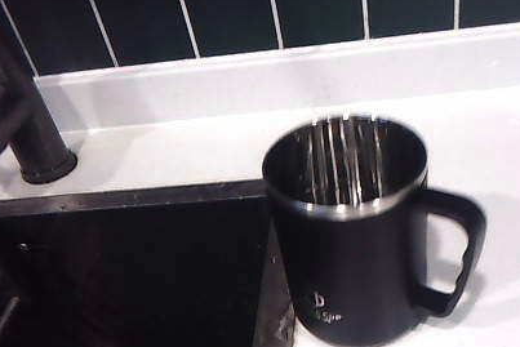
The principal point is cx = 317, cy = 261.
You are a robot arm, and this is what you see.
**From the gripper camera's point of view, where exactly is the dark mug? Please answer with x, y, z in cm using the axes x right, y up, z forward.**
(1.5, 0.8, 28.3)

